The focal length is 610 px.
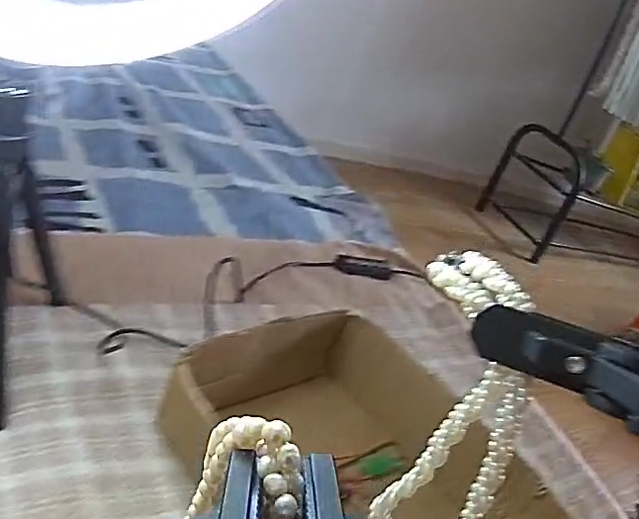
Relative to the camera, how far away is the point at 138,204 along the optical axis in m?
0.644

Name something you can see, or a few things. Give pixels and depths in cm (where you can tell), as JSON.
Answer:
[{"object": "thin pearl necklace", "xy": [251, 436]}, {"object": "cardboard box", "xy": [325, 375], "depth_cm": 47.8}]

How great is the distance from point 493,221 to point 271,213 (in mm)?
1475

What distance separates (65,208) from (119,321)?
20.1 centimetres

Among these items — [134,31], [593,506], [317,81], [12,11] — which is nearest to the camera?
[12,11]

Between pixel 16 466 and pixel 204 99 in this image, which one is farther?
pixel 204 99

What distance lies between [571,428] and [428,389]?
91.1 centimetres

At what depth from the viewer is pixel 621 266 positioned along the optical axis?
2299mm

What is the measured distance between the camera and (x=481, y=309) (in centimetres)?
19.9

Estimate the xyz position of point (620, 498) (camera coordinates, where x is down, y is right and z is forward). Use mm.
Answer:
(454, 603, 1031)

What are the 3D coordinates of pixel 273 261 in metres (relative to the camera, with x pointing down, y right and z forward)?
(0.002, -0.046, 0.608)

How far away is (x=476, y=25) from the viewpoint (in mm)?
1905

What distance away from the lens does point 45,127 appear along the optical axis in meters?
0.736

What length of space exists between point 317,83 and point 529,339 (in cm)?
171.5

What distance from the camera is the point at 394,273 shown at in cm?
68.6

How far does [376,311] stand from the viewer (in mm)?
598

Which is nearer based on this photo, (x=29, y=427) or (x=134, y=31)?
(x=134, y=31)

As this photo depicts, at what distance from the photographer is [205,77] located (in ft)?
3.858
